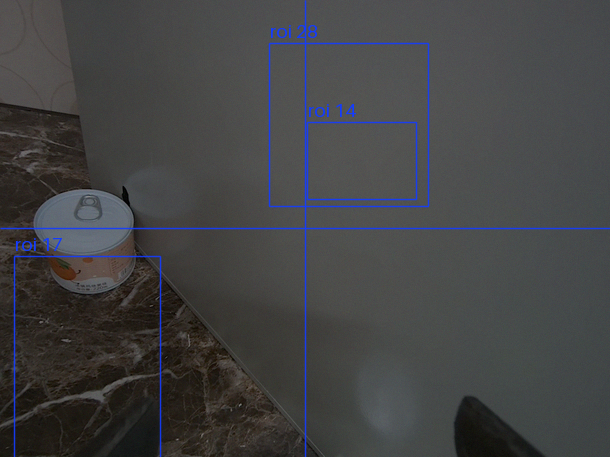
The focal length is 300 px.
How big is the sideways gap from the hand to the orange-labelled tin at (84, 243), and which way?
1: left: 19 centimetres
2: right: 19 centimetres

1

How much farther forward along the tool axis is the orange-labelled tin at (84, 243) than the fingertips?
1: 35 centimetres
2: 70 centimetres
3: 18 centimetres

3

